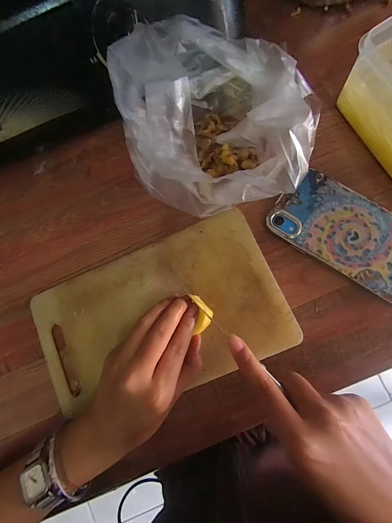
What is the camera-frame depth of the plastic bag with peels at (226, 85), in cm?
21.0
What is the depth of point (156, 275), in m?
0.240
